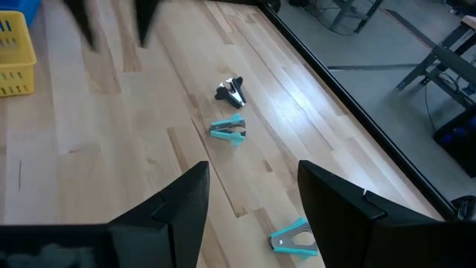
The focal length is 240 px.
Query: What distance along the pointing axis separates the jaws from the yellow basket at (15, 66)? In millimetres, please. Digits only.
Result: 190
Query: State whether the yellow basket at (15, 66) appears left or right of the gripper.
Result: left
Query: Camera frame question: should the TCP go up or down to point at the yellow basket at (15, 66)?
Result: up
